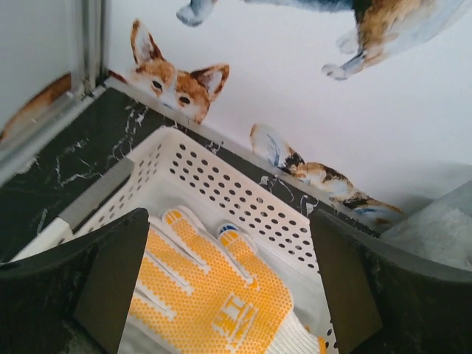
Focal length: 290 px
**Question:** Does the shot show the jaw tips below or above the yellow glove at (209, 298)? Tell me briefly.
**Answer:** In the shot, the jaw tips are above the yellow glove at (209, 298).

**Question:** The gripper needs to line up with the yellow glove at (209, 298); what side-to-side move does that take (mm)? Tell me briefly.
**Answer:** Probably 20 mm to the left.

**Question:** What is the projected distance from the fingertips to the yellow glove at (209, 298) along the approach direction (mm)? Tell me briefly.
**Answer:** About 10 mm, forward only.

